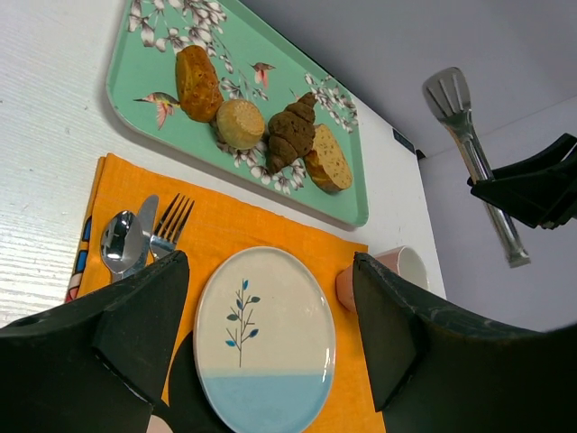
Relative to the end effector, the knife at (147,212) falls on the left.
Distance from the fingertips to the fork at (175,216): 23.5 cm.
Right now, the spoon at (121,243) is 20.9 cm from the gripper tips.
Measured along the approach axis, the fingertips are short of the knife at (147,212) by 14.3 cm.
